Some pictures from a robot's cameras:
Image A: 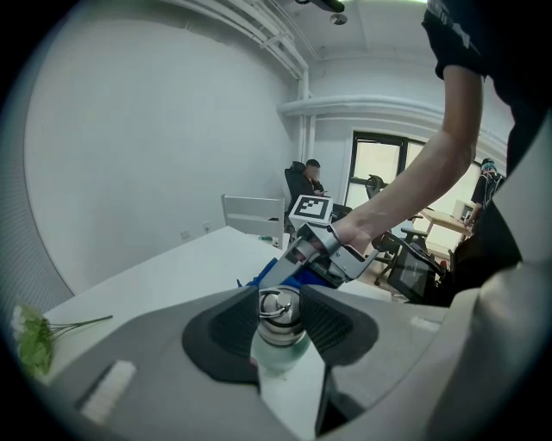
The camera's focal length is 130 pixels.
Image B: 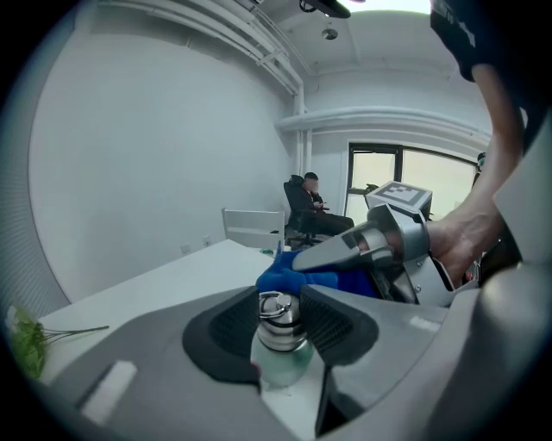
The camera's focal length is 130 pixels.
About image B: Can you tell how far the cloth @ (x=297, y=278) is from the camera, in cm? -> 12.2
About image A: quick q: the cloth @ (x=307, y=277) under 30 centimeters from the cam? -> yes
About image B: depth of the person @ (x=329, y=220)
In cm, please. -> 153.2
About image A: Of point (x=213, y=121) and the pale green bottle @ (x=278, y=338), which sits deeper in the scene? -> point (x=213, y=121)
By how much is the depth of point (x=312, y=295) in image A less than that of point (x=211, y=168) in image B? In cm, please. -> 120.7
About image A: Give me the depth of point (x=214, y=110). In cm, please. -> 108.7
